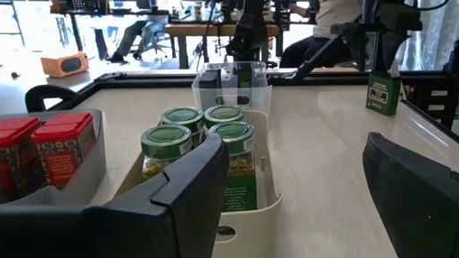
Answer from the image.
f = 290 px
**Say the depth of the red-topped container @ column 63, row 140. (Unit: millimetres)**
320 mm

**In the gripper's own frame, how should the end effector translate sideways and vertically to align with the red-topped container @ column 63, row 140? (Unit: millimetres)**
Left: 236 mm; down: 95 mm

